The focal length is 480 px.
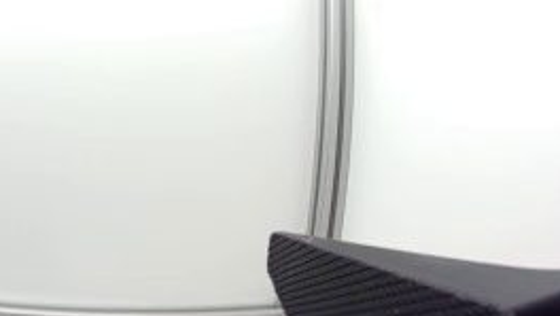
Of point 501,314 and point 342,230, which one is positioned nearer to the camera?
point 501,314

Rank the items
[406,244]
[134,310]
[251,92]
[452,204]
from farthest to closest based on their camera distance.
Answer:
[251,92] > [134,310] > [406,244] > [452,204]

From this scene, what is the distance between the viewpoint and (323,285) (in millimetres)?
98

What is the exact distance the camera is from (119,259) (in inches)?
24.17

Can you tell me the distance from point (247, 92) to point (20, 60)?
0.312m

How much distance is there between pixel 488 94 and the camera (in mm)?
452

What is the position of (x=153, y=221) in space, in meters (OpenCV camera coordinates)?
(-0.167, 0.087, 0.629)

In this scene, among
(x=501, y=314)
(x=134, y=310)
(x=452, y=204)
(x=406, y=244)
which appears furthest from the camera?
(x=134, y=310)

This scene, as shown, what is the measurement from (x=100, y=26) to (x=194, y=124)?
0.181 meters

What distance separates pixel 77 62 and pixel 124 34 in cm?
7.2

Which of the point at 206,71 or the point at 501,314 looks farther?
the point at 206,71

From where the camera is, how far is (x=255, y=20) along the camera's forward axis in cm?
66.9

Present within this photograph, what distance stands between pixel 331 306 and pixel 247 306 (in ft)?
2.024

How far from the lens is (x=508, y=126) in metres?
0.430

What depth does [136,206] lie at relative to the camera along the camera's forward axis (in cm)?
61.8

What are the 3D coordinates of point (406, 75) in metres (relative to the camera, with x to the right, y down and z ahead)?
(0.159, -0.096, 0.575)

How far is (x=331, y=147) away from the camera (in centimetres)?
68.7

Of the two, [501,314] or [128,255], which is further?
[128,255]

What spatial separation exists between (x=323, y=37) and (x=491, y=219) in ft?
1.230

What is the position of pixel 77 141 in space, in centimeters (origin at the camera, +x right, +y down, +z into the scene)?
(-25.8, -2.0, 57.8)

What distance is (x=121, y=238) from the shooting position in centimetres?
61.3

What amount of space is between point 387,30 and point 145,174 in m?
0.370

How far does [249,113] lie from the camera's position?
67.5 centimetres
